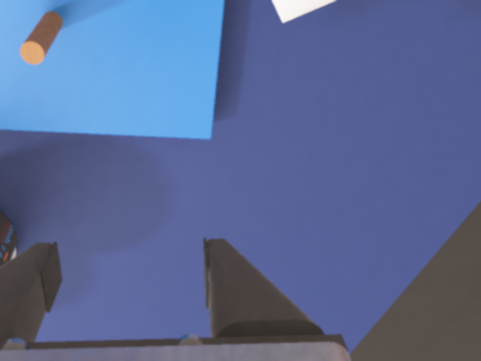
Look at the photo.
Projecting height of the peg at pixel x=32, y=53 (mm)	34
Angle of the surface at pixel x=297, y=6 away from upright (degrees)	90
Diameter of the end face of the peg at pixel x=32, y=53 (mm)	9
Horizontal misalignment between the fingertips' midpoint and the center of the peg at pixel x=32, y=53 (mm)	53
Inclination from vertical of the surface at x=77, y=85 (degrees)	90
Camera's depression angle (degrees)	54
